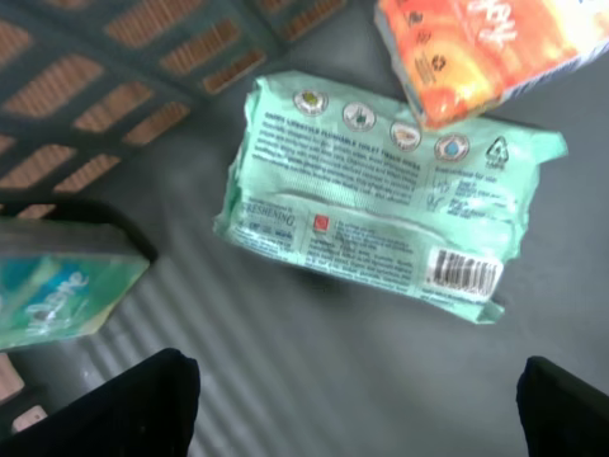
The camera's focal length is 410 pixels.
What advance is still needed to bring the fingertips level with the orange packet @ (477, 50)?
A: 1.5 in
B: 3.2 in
B
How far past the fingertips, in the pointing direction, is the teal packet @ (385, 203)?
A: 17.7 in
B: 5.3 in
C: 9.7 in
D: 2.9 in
D
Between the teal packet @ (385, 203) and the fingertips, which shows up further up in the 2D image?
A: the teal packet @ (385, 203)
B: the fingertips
A
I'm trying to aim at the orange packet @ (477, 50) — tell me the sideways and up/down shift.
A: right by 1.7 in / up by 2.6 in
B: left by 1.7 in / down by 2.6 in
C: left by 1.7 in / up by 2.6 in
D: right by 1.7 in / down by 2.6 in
A
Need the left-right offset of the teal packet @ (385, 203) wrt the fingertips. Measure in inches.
Right by 0.5 in
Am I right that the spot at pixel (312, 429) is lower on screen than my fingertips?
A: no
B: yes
B
